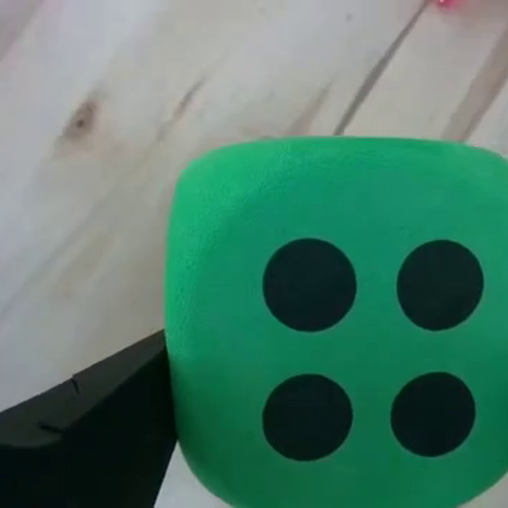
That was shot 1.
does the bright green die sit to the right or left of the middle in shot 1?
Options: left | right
right
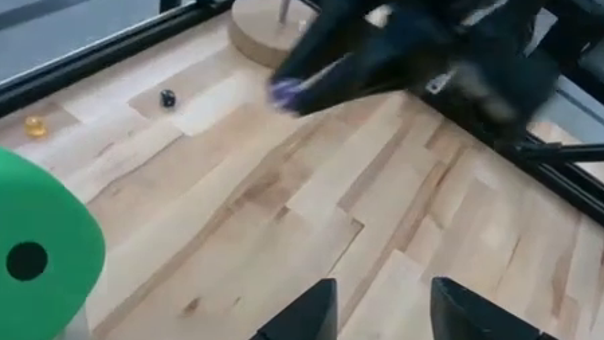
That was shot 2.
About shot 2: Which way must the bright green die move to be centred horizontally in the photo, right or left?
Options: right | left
right
